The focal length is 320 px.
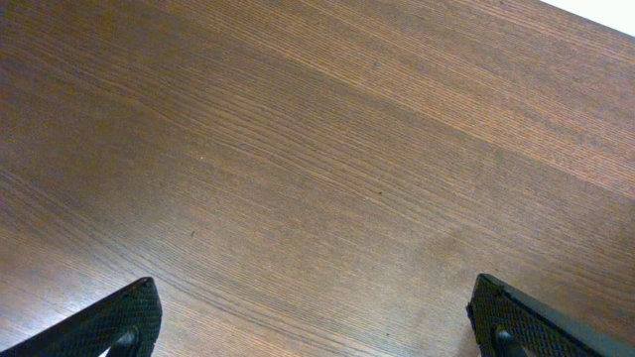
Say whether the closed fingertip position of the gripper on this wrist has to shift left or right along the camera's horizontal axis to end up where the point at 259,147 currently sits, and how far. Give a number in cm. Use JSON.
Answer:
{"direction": "left", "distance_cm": 6.0}

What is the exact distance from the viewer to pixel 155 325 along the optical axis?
94mm

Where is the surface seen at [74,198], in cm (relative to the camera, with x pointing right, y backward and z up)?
(-26.2, -34.4, -2.1)

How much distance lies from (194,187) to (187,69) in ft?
0.410

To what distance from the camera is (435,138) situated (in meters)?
0.332

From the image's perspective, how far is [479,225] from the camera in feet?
1.089

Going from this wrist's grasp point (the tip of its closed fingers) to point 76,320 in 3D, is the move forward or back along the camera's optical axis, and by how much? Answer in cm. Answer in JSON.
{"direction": "back", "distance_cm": 2.7}

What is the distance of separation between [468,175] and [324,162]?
14.9 cm

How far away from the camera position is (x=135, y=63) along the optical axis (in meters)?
0.341

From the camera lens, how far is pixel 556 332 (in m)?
0.063

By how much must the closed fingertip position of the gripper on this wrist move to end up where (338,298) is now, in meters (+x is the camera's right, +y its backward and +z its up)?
(0.023, -0.242, -0.092)

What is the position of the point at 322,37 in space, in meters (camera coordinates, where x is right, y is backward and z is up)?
(0.005, -0.334, 0.148)

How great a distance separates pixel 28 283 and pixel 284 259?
0.281m

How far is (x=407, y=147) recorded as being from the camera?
0.333m

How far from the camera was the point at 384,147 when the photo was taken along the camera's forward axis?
0.334 meters

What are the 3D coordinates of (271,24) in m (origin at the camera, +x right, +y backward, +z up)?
(-0.049, -0.336, 0.162)

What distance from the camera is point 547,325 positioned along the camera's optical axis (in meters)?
0.065

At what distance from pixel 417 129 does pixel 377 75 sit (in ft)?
0.226

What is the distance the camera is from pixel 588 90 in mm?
327

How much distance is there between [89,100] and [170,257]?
18.9 cm

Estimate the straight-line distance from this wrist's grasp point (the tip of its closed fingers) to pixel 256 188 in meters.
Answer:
0.252

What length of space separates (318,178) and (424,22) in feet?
0.640
